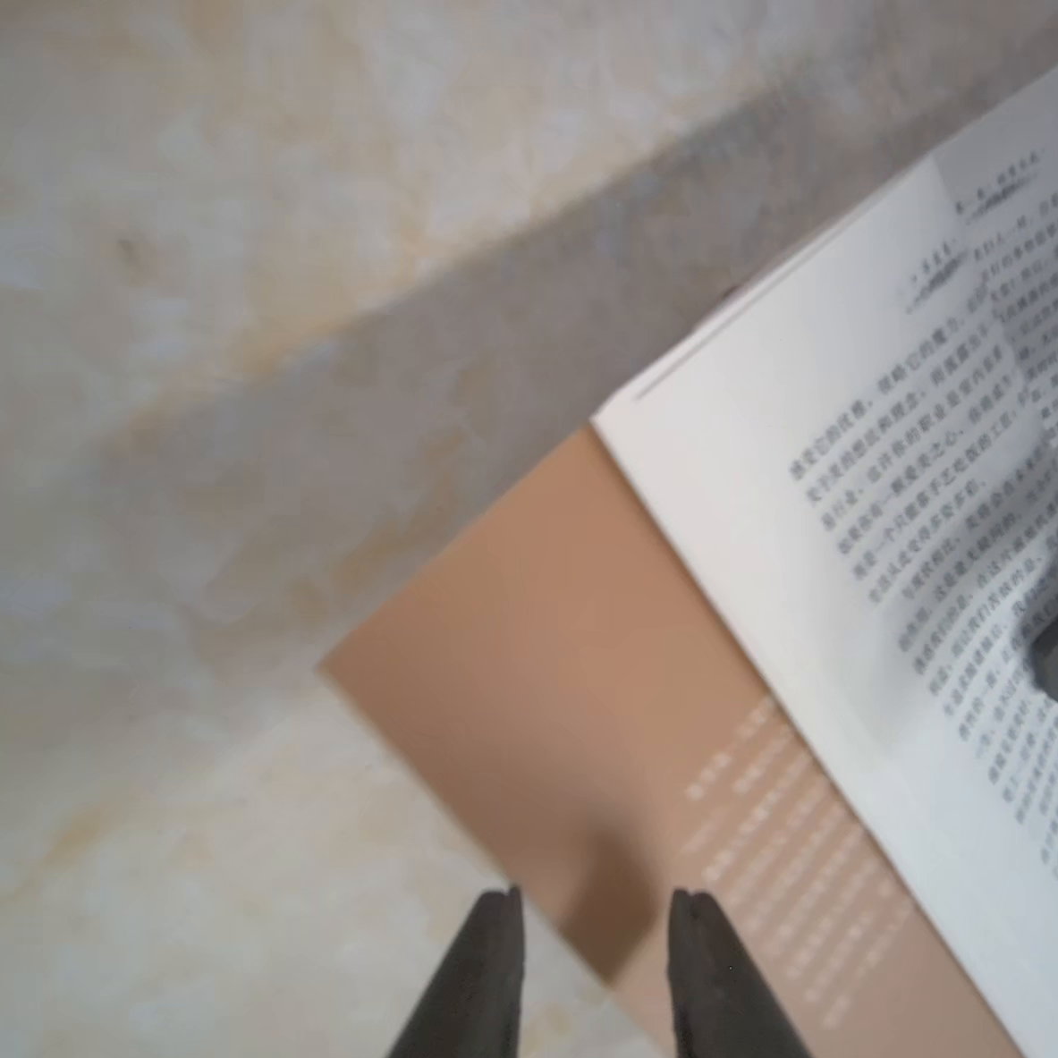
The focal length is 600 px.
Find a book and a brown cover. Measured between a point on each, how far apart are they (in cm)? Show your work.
Book: at (698, 680), depth: about 10.0 cm
Brown cover: at (632, 788), depth: about 9.7 cm
Gap across the image: about 1.9 cm
Depth gap = 10.0 - 9.7 = 0.3 cm
Total distance = sqrt(gap across the image^2 + depth gap^2) = sqrt(1.9^2 + 0.3^2) = 1.9 cm
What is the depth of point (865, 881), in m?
0.115
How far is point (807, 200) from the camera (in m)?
0.152
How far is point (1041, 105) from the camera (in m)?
0.156
